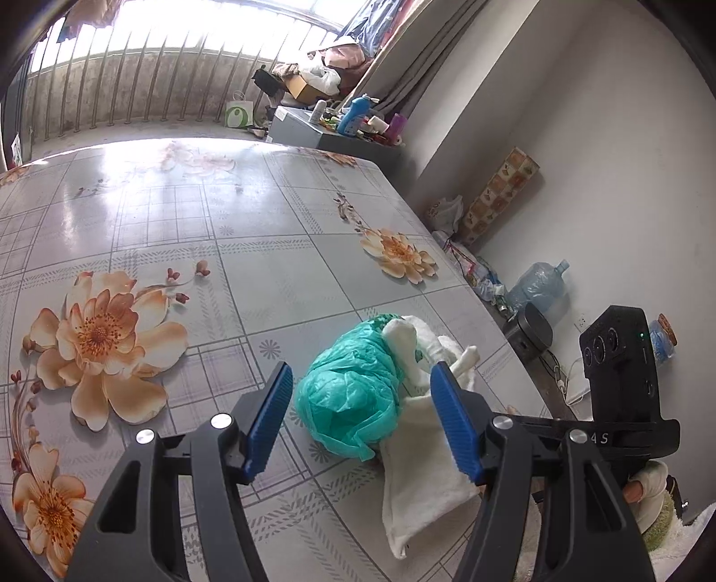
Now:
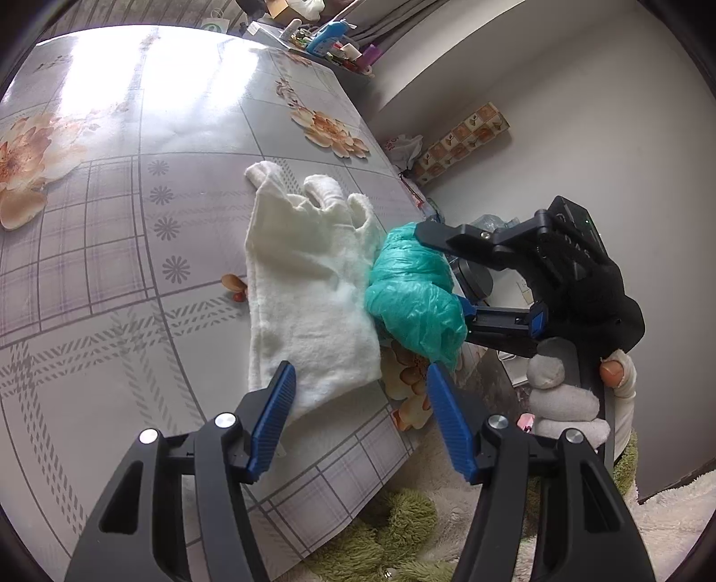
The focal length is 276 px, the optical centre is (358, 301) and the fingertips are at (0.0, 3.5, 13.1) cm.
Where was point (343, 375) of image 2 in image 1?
[454, 495]
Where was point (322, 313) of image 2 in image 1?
[438, 453]
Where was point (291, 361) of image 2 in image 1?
[416, 490]
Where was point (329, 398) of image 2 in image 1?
[444, 513]
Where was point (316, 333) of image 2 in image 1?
[433, 468]
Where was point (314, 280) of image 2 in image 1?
[433, 432]
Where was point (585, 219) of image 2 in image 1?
[639, 331]
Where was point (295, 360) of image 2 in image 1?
[419, 490]
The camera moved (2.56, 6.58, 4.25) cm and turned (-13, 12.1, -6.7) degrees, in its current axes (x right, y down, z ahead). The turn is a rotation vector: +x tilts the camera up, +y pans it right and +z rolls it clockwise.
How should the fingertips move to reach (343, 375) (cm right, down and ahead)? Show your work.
Same point in image 1: (454, 495)
Lens distortion: too large to triangulate
Estimated depth ≈ 13.8 cm
Right of the camera = (x − centre x) × depth ÷ focal length = (343 − 358) × 13.8 ÷ 276 = -0.8 cm
Down from the camera = (y − centre y) × depth ÷ focal length = (375 − 301) × 13.8 ÷ 276 = 3.7 cm
From the fingertips = (right, down, depth) − fingertips = (-0.8, 3.7, 13.8) − (0.0, 3.5, 13.1) = (-0.8, 0.2, 0.7) cm
Between the fingers? maybe
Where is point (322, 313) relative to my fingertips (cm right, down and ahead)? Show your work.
Same point in image 1: (438, 453)
Lens distortion: too large to triangulate
Estimated depth ≈ 14.7 cm
Right of the camera = (x − centre x) × depth ÷ focal length = (322 − 358) × 14.7 ÷ 276 = -1.9 cm
Down from the camera = (y − centre y) × depth ÷ focal length = (313 − 301) × 14.7 ÷ 276 = 0.6 cm
From the fingertips = (right, down, depth) − fingertips = (-1.9, 0.6, 14.7) − (0.0, 3.5, 13.1) = (-1.9, -2.9, 1.6) cm
Between the fingers? no
